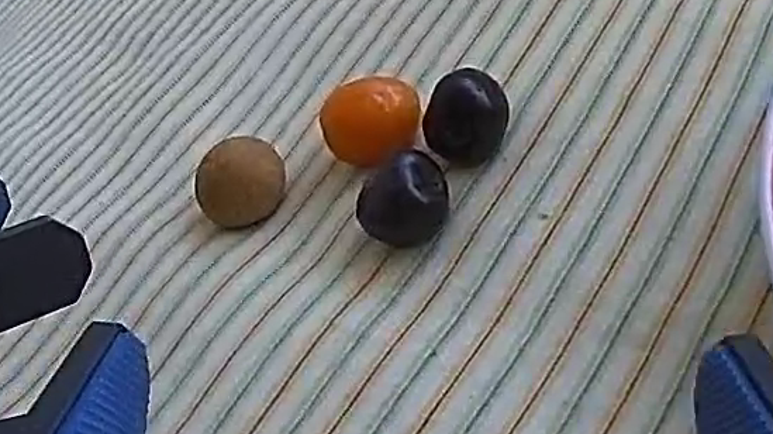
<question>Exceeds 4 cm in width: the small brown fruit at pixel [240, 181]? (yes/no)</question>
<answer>No.</answer>
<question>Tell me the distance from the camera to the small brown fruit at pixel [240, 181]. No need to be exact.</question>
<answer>24 cm.</answer>
